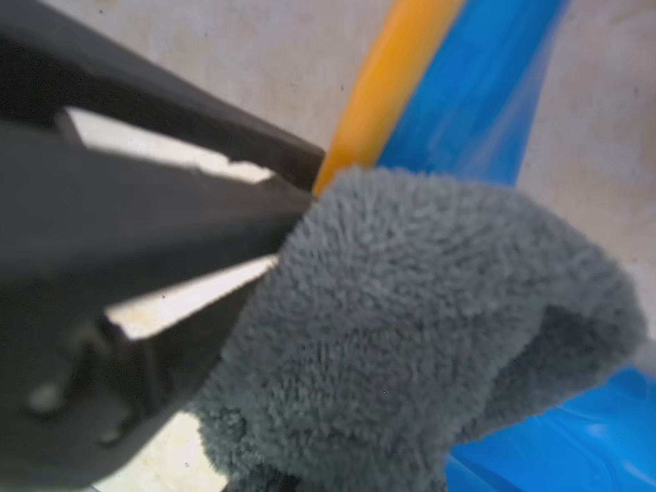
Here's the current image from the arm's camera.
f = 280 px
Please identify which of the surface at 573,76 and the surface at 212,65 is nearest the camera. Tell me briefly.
I'd say the surface at 573,76.
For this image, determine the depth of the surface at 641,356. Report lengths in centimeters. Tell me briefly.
Maybe 11.8cm.
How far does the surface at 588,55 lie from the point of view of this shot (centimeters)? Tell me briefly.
About 11.3cm.
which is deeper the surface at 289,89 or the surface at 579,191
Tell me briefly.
The surface at 289,89.
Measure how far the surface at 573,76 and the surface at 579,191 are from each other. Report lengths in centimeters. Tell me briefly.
Best guess: 4.5cm.
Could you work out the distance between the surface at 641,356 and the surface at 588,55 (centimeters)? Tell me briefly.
About 12.6cm apart.
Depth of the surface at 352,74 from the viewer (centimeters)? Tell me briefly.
Estimated at 13.9cm.
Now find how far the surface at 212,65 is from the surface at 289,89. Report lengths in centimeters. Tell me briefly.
approx 4.7cm
